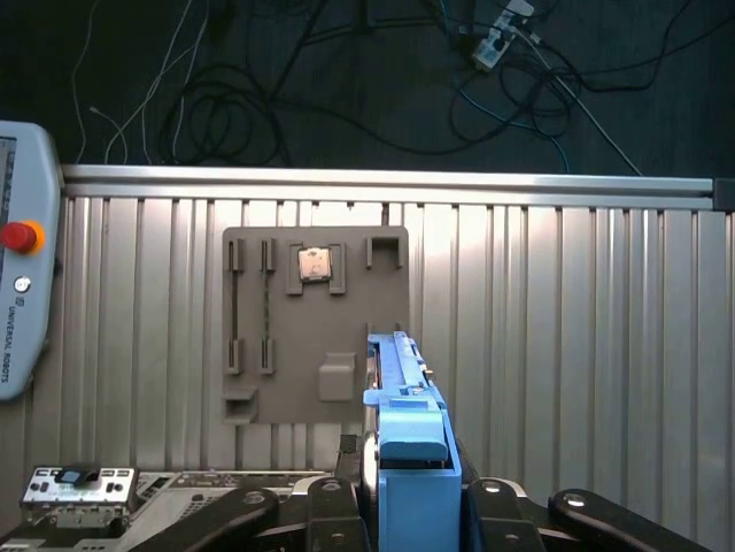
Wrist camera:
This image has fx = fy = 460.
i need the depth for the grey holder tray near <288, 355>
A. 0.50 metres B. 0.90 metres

A

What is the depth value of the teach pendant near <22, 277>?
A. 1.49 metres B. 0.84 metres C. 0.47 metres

C

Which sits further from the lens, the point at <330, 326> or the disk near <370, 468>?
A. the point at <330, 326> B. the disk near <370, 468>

A

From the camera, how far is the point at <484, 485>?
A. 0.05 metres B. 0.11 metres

B

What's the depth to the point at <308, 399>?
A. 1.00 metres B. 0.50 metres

B

